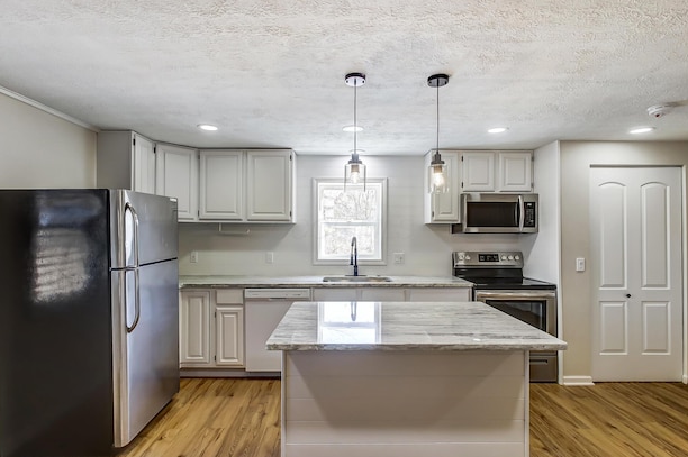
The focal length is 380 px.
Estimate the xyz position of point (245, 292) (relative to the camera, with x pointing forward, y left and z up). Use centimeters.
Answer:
(350, 90, -59)

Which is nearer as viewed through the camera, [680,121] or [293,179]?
[680,121]

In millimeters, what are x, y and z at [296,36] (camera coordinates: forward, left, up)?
(1606, 201, 807)

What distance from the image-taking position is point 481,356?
1.91m

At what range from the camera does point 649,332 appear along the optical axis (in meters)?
3.49

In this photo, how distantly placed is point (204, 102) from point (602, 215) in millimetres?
3498

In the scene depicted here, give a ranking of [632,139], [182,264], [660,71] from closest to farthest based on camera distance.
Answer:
1. [660,71]
2. [632,139]
3. [182,264]

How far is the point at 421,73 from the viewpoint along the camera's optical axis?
78.1 inches

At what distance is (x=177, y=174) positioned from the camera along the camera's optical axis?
3627mm

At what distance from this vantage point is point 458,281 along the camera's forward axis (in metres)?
3.68

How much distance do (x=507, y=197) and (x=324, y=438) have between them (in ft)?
9.58

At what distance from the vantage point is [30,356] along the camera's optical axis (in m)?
2.23

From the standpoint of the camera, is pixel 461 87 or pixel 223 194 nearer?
pixel 461 87

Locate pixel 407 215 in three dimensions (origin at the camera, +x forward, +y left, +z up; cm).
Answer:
(419, -69, 15)

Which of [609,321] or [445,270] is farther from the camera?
[445,270]

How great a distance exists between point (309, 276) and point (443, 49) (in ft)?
9.20

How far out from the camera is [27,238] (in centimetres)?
223

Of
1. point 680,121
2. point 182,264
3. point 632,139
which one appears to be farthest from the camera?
point 182,264

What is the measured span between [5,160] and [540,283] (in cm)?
417

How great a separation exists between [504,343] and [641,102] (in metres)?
1.94

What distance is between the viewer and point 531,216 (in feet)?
12.4

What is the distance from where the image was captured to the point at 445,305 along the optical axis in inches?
98.5

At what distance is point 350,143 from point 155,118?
162cm
